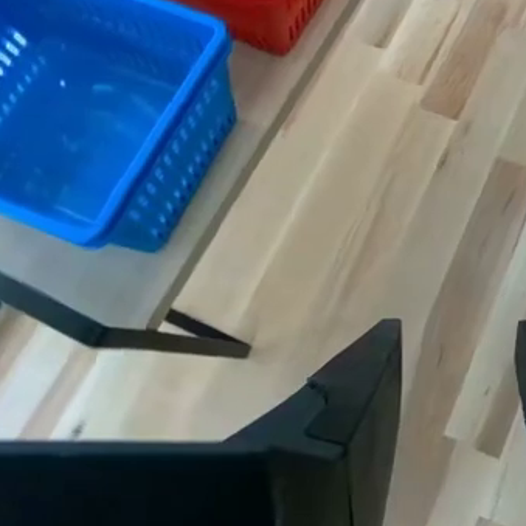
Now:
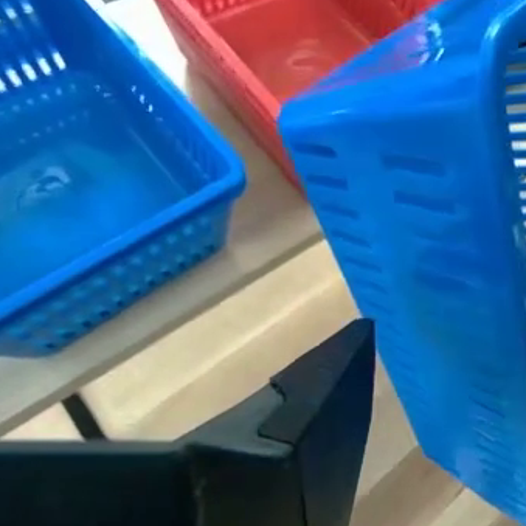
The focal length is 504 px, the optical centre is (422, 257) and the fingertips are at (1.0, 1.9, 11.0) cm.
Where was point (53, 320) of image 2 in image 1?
[152, 207]
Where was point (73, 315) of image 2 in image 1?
[164, 201]
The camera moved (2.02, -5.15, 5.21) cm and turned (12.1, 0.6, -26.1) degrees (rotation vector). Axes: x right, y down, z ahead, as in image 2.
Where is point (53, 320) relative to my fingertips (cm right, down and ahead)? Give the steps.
In image 1: (152, 207)
Lens distortion: small
With the camera's turn undone = (152, 207) rotated by (-12.1, -0.6, 26.1) degrees = (177, 197)
Disparity in x = 177 − 53 = 124 px
Pixels from centre = 177 − 422 = -245 px
Depth = (focal length × move right − pixels from centre × move ahead) / disparity = (504 × 2.02 − (-245) × 5.21) / 124 = (1018.08 − (-1276.45)) / 124 = 2294.53 / 124 = 18.5 cm
Right of the camera ≈ -13.7 cm
Down from the camera ≈ 2.3 cm
From the fingertips = (right, down, depth) − fingertips = (-13.7, 2.3, 18.5) − (1.0, 1.9, 11.0) = (-14.7, 0.4, 7.5) cm
Would closing now pinch that exact spot? no
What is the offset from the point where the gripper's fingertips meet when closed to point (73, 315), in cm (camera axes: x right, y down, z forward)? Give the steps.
In image 1: (164, 201)
Lens distortion: small
With the camera's turn undone = (164, 201) rotated by (-12.1, -0.6, 26.1) degrees = (190, 197)
Disparity in y = 197 − 315 = -118 px
Pixels from centre = 197 − 257 = -60 px
Depth = (focal length × move down − pixels from centre × move ahead) / disparity = (504 × (-5.15) − (-60) × 5.21) / (-118) = (-2595.6 − (-312.6)) / (-118) = -2283 / (-118) = 19.3 cm
Right of the camera ≈ -13.5 cm
Down from the camera ≈ 2.3 cm
From the fingertips = (right, down, depth) − fingertips = (-13.5, 2.3, 19.3) − (1.0, 1.9, 11.0) = (-14.5, 0.4, 8.3) cm
Would closing now pinch that exact spot? no
